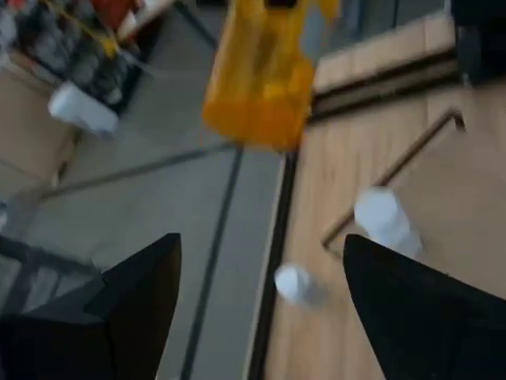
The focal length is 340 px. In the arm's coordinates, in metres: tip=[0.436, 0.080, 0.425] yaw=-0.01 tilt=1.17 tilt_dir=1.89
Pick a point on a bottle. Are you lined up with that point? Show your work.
Bottle: pixel (260, 69)
Going straight down, the gripper lands: below the image
Error right in the image ≈ 0.021 m
Error up in the image ≈ 0.046 m
Image right, in the arm's axes = (cos(yaw), sin(yaw)) = (cos(-0.01), sin(-0.01)) = (1.000, -0.010)
Image up, in the arm's axes = (-sin(yaw), cos(yaw)) = (0.010, 1.000)
Move = error right × image right + error up × image up = 0.021 × (1.000, -0.010) + 0.046 × (0.010, 1.000) = (0.021, 0.046) m
New position = tip + move = (0.436, 0.080) + (0.021, 0.046) = (0.457, 0.126) m
Distance to move = √(0.021² + 0.046²) = 0.051 m
Lined up (within 0.02 m)? 0.051 ≥ 0.02, so no
